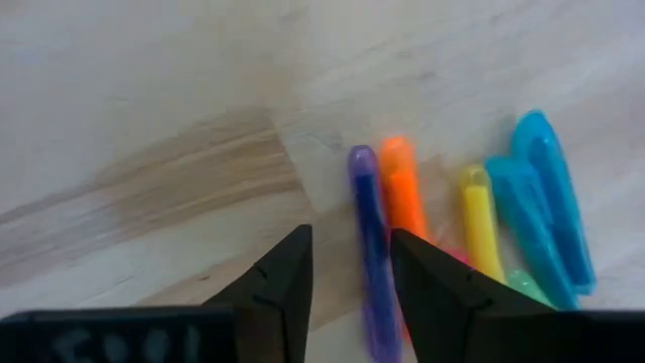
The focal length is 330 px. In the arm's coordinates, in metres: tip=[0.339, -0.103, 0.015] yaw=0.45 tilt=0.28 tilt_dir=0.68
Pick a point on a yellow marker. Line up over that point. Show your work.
Yellow marker: at (478, 205)
Spot straight below the gripper: (348, 233)
Gap right in the picture ~ 0.045 m
Gap up in the picture ~ 0.009 m
Picture right, in the arm's axes = (cos(yaw), sin(yaw)) = (cos(0.45), sin(0.45)) = (0.900, 0.435)
Picture up, in the arm's axes = (-sin(yaw), cos(yaw)) = (-0.435, 0.900)
Move = gap right * picture right + gap up * picture up = 0.045 * (0.900, 0.435) + 0.009 * (-0.435, 0.900) = (0.037, 0.028) m
Target = tip + move = (0.339, -0.103) + (0.037, 0.028) = (0.376, -0.075) m
Length of the move = sqrt(0.037**2 + 0.028**2) = 0.046 m
Lined up before moving (within 0.02 m)? 0.046 >= 0.02, so no
